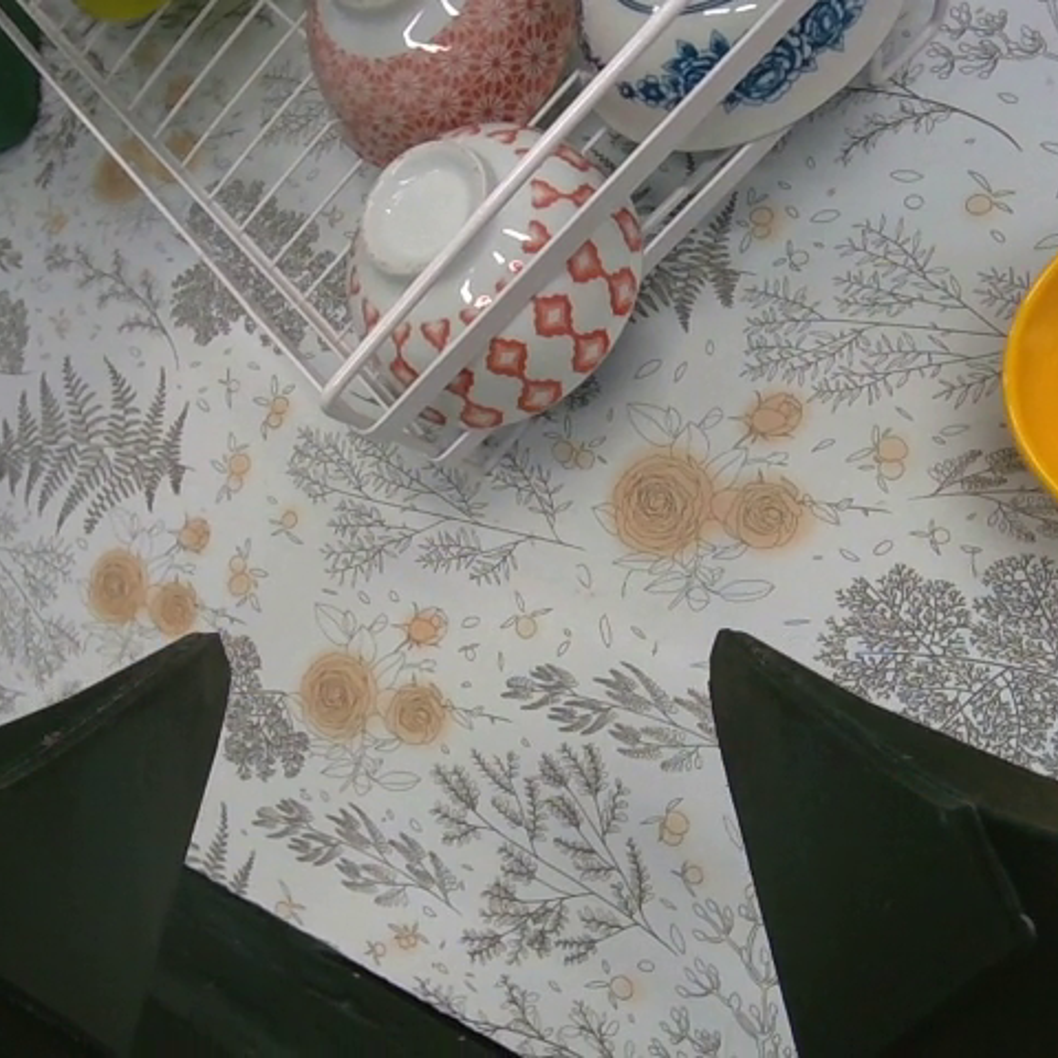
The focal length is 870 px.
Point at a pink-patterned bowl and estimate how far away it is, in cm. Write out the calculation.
Location: (413, 71)
Edge pixels: (318, 82), (558, 82)
Size in pixels = 558 - 318 = 240 px
Physical size ~ 9.6 cm
Distance from the camera = focal length * physical size / size in pixels = 870 * 9.6 / 240 = 34.8 cm
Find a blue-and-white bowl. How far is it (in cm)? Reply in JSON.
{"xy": [838, 34], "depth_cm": 27.3}
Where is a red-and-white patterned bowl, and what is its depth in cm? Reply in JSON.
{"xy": [554, 342], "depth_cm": 29.3}
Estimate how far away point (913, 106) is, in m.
0.334
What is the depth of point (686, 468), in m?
0.353
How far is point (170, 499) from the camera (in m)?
0.453
